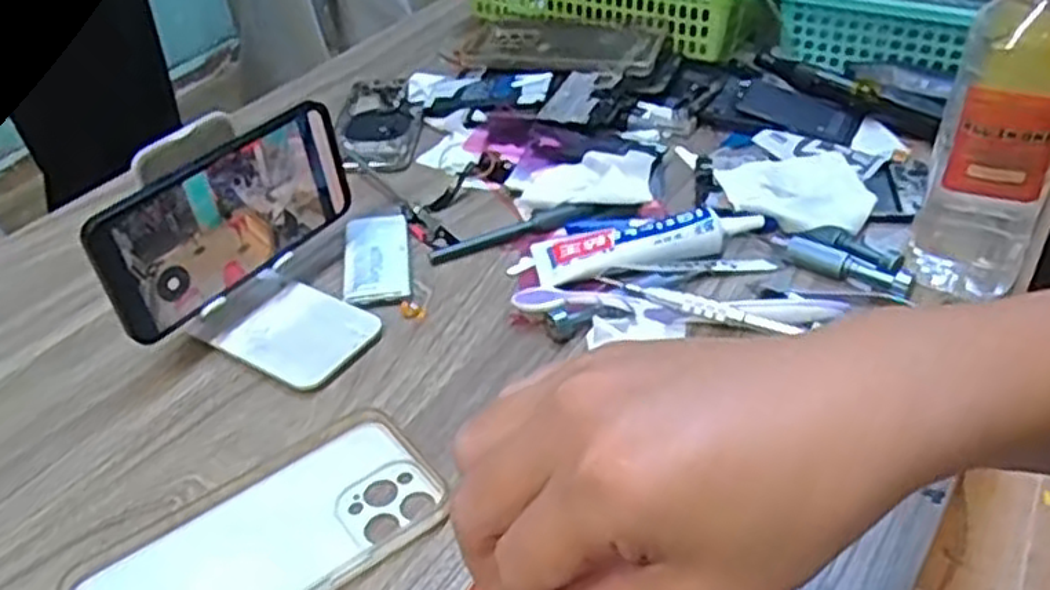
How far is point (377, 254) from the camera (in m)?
0.549
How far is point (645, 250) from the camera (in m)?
0.523
